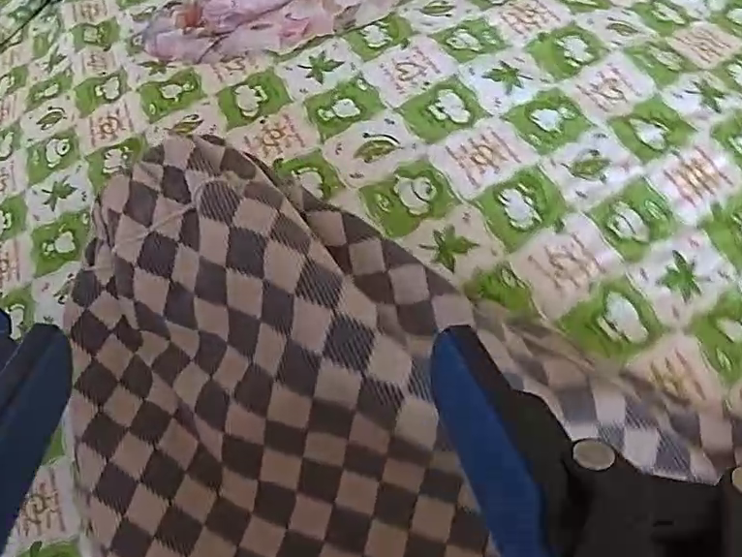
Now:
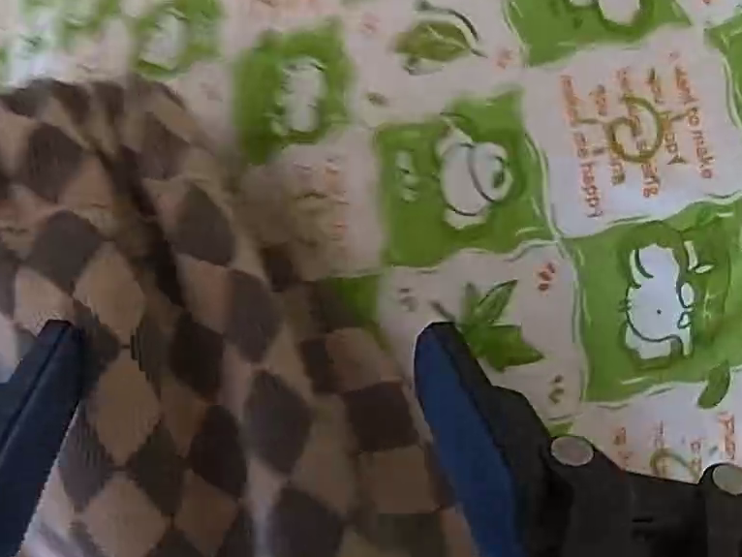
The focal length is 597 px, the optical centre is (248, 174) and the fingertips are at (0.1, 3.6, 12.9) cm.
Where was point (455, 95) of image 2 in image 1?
[396, 165]
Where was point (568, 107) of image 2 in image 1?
[450, 155]
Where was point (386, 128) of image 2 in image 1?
[364, 186]
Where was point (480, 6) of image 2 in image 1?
[395, 130]
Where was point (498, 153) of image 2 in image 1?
[425, 180]
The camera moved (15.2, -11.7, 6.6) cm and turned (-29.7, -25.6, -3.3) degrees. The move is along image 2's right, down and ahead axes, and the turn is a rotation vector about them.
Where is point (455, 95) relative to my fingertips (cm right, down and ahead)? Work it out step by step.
Same point in image 1: (396, 165)
Lens distortion: small
Corrected for the turn = (396, 165) rotated by (29.7, 25.6, 3.3) degrees = (828, -217)
Parallax in x = 828 - 455 = 373 px
Pixels from centre = 828 - 248 = 580 px
Depth = (focal length * move right - pixels from centre * move ahead) / parallax = (597 * 15.2 - 580 * 6.6) / 373 = (9074.4 - 3828) / 373 = 5246.4 / 373 = 14.1 cm
Right of the camera: about 5.1 cm
Down from the camera: about -2.0 cm
Offset = (right, down, depth) - fingertips = (5.1, -2.0, 14.1) - (0.1, 3.6, 12.9) = (5.0, -5.6, 1.2) cm
Would closing now pinch that exact spot? no
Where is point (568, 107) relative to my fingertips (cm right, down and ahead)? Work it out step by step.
Same point in image 1: (450, 155)
Lens distortion: significant, but it mostly cancels in the depth
Corrected for the turn = (450, 155) rotated by (29.7, 25.6, 3.3) degrees = (946, -245)
Parallax in x = 946 - 568 = 378 px
Pixels from centre = 946 - 248 = 698 px
Depth = (focal length * move right - pixels from centre * move ahead) / parallax = (597 * 15.2 - 698 * 6.6) / 378 = (9074.4 - 4606.8) / 378 = 4467.6 / 378 = 11.8 cm
Right of the camera: about 7.1 cm
Down from the camera: about -1.5 cm
Offset = (right, down, depth) - fingertips = (7.1, -1.5, 11.8) - (0.1, 3.6, 12.9) = (7.0, -5.1, -1.1) cm
Would closing now pinch that exact spot? no
